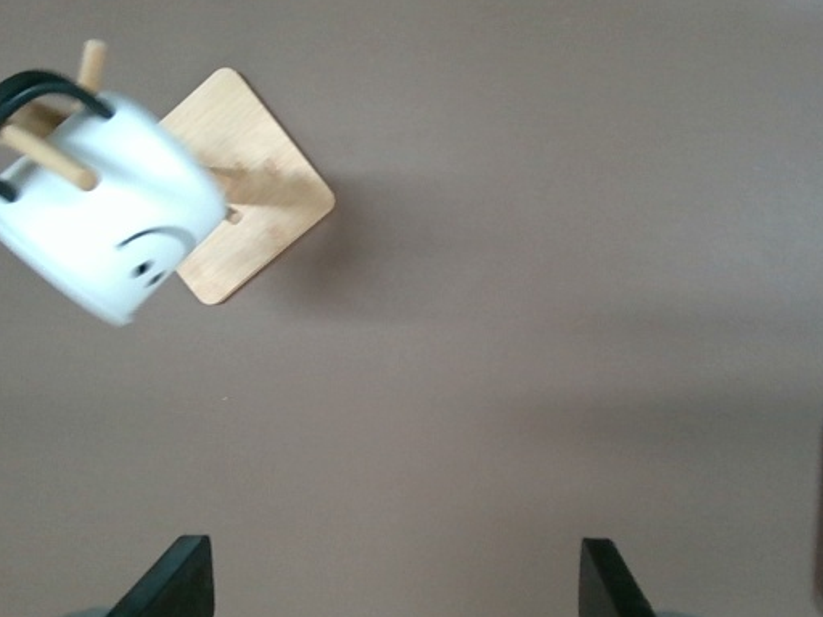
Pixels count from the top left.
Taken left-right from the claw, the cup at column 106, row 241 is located 15 centimeters to the left.
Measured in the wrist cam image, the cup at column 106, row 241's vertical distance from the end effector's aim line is 10 centimeters up.
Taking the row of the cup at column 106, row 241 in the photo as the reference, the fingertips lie below it.
